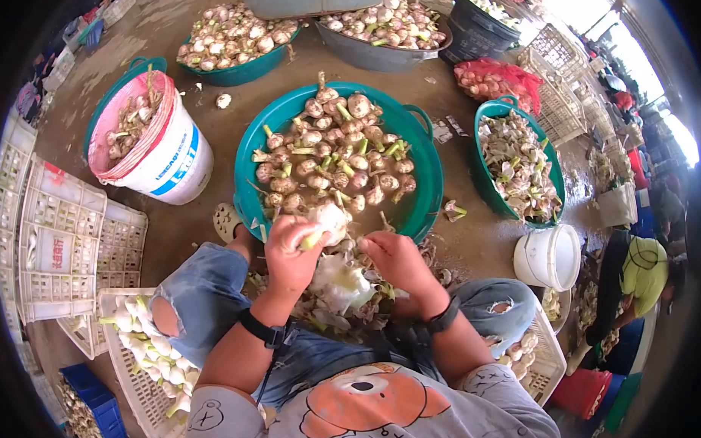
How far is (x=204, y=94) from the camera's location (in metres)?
0.754

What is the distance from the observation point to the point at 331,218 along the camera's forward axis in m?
0.328

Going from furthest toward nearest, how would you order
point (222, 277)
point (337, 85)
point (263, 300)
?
point (337, 85)
point (222, 277)
point (263, 300)

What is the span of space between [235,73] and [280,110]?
309 millimetres

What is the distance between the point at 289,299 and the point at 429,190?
1.630 feet

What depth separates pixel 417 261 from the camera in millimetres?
316

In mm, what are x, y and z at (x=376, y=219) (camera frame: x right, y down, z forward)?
(70, 0, 630)

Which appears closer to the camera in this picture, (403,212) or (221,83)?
(403,212)

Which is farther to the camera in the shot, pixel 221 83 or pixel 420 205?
pixel 221 83

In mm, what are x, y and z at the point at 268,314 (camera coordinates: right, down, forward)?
(-109, 127, 278)

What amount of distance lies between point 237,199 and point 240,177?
0.209ft

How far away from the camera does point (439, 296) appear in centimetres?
30.2

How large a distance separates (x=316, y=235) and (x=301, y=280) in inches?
2.50

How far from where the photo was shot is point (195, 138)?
53.7 cm

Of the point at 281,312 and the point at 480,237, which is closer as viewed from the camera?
the point at 281,312

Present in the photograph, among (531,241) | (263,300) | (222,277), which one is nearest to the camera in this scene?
(263,300)

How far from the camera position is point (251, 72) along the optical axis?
69.3 centimetres

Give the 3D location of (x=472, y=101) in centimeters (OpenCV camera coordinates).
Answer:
(63.1, -60.9, 97.2)

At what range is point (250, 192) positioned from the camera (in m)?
0.567

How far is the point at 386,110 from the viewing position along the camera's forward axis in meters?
0.671

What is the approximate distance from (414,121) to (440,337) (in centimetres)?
58.6

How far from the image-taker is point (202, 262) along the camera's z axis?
36.4 centimetres

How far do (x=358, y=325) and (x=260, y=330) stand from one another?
34.6 centimetres
